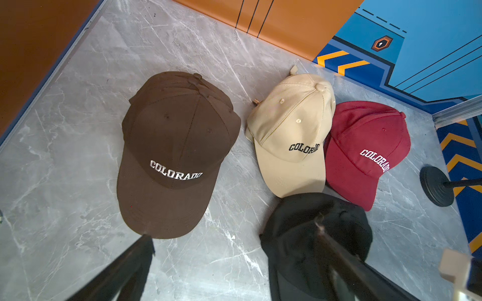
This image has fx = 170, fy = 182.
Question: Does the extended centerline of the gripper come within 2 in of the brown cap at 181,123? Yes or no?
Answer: No

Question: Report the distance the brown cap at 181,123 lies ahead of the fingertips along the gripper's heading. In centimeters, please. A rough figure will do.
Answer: 15 cm

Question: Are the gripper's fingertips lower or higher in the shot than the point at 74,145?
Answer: Lower

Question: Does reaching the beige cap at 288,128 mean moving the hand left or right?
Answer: Right

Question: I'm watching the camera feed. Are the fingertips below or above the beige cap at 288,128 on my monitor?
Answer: Below

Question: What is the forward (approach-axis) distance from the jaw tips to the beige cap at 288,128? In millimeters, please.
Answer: 233 mm

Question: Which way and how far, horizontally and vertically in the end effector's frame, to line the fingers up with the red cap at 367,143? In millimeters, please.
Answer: 298 mm to the right; 77 mm down

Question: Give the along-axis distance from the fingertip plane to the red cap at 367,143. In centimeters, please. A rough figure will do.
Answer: 28 cm

